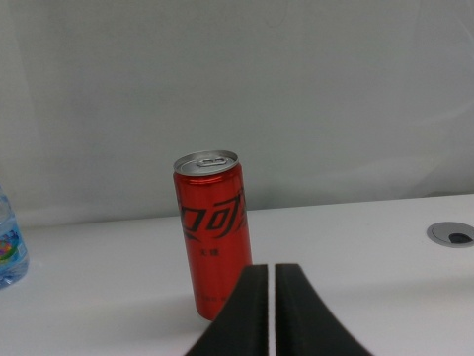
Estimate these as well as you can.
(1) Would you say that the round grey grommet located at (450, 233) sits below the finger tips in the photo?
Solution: no
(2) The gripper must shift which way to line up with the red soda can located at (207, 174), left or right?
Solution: left
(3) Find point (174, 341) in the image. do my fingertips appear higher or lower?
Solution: higher
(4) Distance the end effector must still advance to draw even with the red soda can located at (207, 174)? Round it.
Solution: 0.22 m
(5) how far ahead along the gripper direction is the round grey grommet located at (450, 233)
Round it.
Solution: 0.35 m
